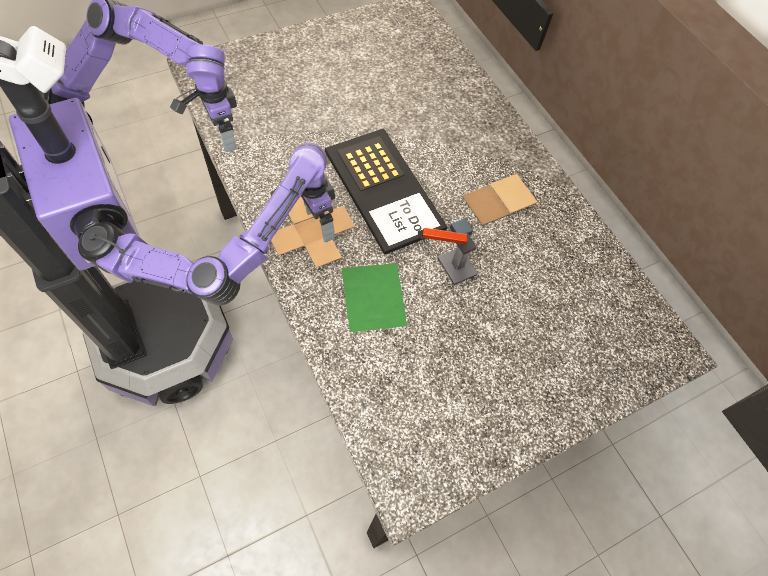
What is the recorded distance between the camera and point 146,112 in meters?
2.944

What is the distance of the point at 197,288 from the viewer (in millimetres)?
1204

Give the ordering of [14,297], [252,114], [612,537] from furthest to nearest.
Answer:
[14,297], [612,537], [252,114]

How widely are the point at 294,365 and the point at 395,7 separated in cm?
145.1

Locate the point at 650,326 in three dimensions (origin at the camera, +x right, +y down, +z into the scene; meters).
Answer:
(0.745, 0.108, 1.604)

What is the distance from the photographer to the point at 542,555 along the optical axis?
2.096 meters

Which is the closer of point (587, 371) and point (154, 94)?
point (587, 371)

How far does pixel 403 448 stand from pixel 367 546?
867 mm

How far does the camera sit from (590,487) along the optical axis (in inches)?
87.46

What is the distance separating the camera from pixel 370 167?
176.1 cm

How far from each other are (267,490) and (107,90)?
87.49 inches

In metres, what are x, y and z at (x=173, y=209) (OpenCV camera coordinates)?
(-0.983, -0.367, 2.681)

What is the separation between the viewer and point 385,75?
1.992 metres

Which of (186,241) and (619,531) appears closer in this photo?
(619,531)

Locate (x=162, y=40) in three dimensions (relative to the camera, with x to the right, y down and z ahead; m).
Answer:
(-0.492, -0.550, 1.275)

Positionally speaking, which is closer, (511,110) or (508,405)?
(508,405)

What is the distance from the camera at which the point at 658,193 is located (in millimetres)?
1674

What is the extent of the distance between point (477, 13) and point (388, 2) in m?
0.338

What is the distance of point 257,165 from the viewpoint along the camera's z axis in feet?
5.808

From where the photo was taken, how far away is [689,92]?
145.5 centimetres

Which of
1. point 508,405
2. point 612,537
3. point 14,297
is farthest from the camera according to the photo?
point 14,297

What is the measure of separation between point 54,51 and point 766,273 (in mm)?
1698

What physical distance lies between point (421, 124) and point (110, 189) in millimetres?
1000
